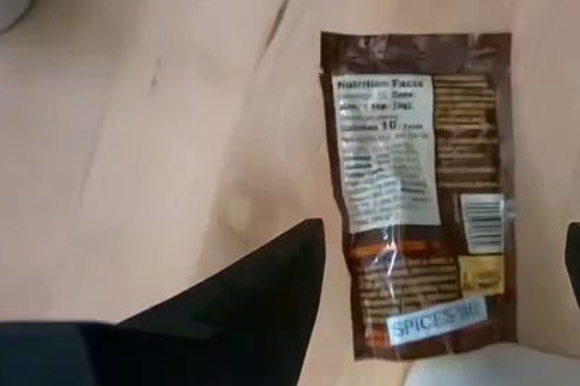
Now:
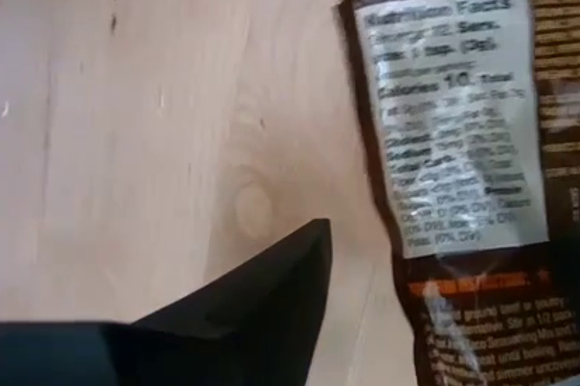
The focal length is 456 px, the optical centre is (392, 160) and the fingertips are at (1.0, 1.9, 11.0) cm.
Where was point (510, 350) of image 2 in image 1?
[411, 286]
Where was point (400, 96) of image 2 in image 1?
[355, 131]
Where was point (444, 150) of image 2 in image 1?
[379, 165]
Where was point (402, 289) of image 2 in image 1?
[347, 252]
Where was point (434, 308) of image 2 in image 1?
[366, 263]
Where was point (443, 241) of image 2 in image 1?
[376, 221]
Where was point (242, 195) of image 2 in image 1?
[233, 200]
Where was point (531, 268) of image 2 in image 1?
[428, 239]
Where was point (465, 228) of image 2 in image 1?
[389, 212]
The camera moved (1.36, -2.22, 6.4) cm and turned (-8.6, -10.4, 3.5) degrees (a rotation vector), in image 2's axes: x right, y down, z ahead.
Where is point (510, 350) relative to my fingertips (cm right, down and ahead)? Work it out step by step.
Match in image 1: (411, 286)
Lens distortion: small
With the camera's turn undone = (411, 286) rotated by (8.6, 10.4, -3.5) degrees = (499, 213)
Parallax in y = 213 − 350 = -137 px
Pixels from centre = 213 − 160 = 53 px
Depth = (focal length × move down − pixels from centre × move ahead) / parallax = (456 × (-2.22) − 53 × 6.4) / (-137) = (-1012.32 − 339.2) / (-137) = -1351.52 / (-137) = 9.9 cm
Right of the camera = (x − centre x) × depth / focal length = (510 − 392) × 9.9 / 456 = 2.6 cm
Down from the camera = (y − centre y) × depth / focal length = (350 − 160) × 9.9 / 456 = 4.1 cm
From the fingertips = (right, down, depth) − fingertips = (2.6, 4.1, 9.9) − (1.0, 1.9, 11.0) = (1.6, 2.2, -1.1) cm
Is that point where the fingertips would close? maybe
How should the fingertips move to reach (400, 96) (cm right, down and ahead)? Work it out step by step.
Match in image 1: (355, 131)
Lens distortion: small
With the camera's turn undone = (355, 131) rotated by (8.6, 10.4, -3.5) degrees = (434, 61)
Parallax in y = 61 − 96 = -35 px
Pixels from centre = 61 − 160 = -99 px
Depth = (focal length × move down − pixels from centre × move ahead) / parallax = (456 × (-2.22) − (-99) × 6.4) / (-35) = (-1012.32 − (-633.6)) / (-35) = -378.72 / (-35) = 10.8 cm
Right of the camera = (x − centre x) × depth / focal length = (400 − 392) × 10.8 / 456 = 0.2 cm
Down from the camera = (y − centre y) × depth / focal length = (96 − 160) × 10.8 / 456 = -1.5 cm
From the fingertips = (right, down, depth) − fingertips = (0.2, -1.5, 10.8) − (1.0, 1.9, 11.0) = (-0.8, -3.4, -0.2) cm
Is that point where the fingertips would close? no
